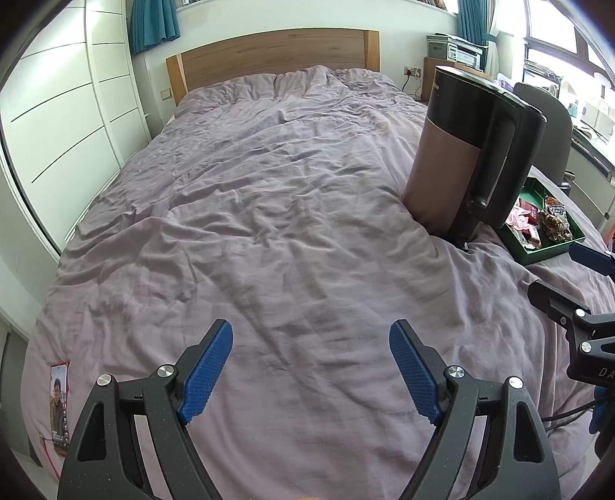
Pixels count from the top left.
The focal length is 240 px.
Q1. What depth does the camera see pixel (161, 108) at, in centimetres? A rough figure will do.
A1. About 130 cm

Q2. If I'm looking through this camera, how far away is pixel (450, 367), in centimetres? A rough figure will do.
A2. About 7 cm

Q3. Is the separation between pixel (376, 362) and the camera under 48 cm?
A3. Yes

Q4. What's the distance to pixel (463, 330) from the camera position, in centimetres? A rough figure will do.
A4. About 20 cm

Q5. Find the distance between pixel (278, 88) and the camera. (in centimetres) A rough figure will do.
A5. About 105 cm

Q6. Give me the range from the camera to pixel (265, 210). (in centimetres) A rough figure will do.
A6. About 33 cm

